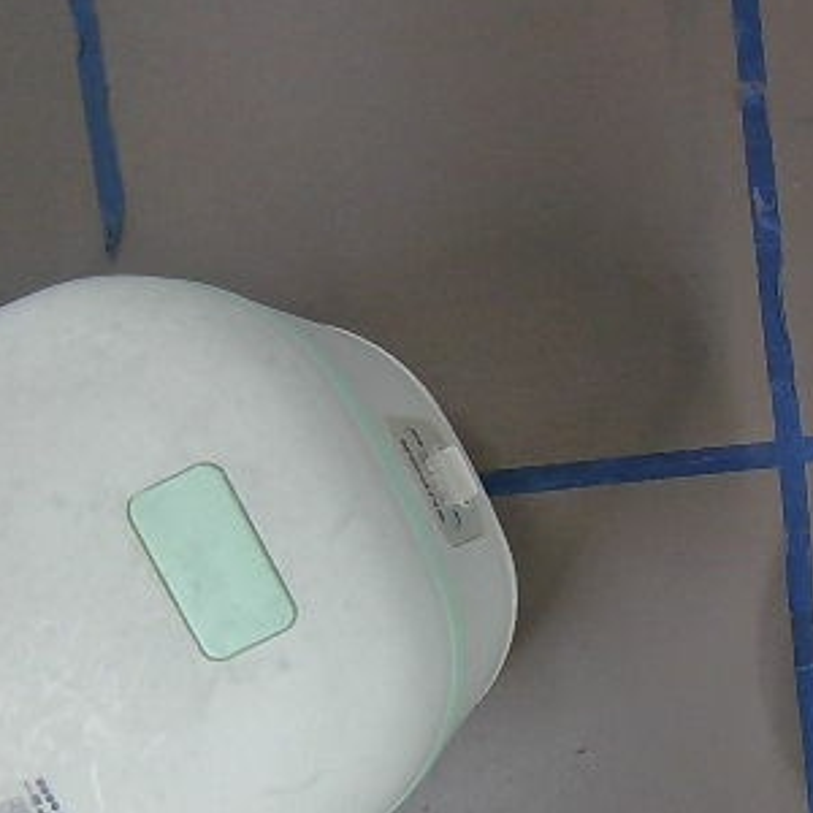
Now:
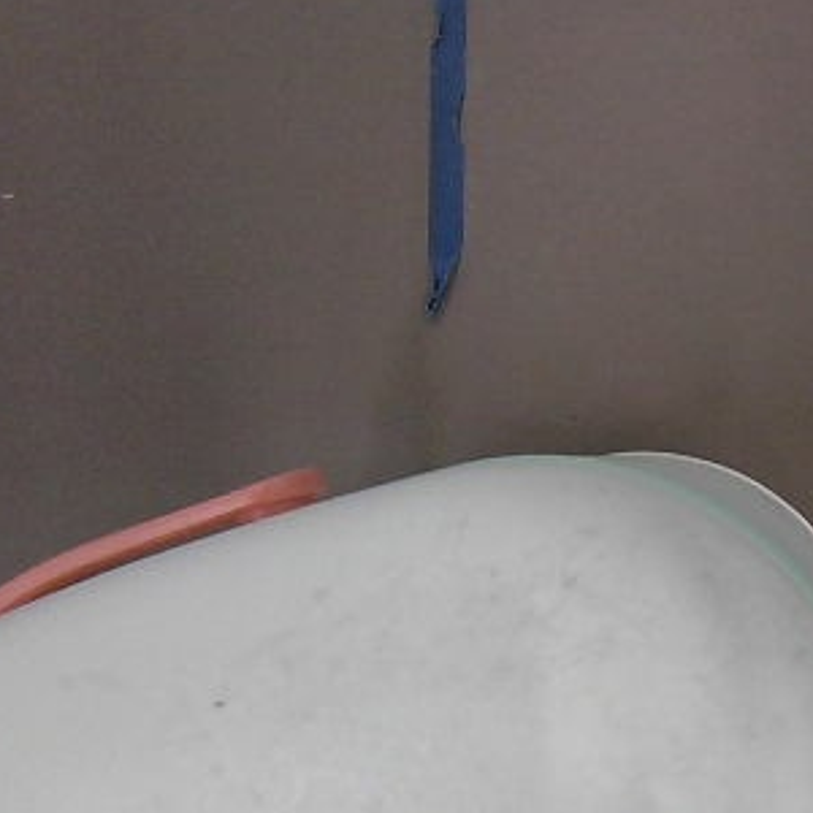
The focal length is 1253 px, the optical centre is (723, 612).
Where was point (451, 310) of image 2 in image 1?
[123, 251]
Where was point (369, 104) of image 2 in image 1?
[37, 106]
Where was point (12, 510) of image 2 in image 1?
out of view
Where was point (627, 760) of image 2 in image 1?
[166, 428]
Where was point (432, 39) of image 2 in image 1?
[76, 52]
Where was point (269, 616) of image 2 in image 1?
out of view
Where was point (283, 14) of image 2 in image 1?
out of view
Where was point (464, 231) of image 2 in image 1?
[124, 191]
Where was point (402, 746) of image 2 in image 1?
[30, 443]
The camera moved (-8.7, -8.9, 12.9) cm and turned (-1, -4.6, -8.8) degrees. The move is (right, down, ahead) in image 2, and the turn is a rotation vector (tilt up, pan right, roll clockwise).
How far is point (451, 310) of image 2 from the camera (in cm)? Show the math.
Same point in image 1: (123, 251)
Lens distortion: small
With the camera's turn undone = (123, 251) rotated by (1, 4.6, 8.8) degrees = (300, 162)
Shift in x = 300 - 451 = -151 px
Pixels from centre = 300 - 723 = -423 px
Depth = (focal length × move right - pixels from centre × move ahead) / shift = (1253 × (-8.7) - (-423) × 12.9) / (-151) = (-10901.1 - (-5456.7)) / (-151) = -5444.4 / (-151) = 36.1 cm
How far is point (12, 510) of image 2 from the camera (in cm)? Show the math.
Same point in image 1: out of view, so can't triangulate
Depth by eye ≈ 38.4 cm
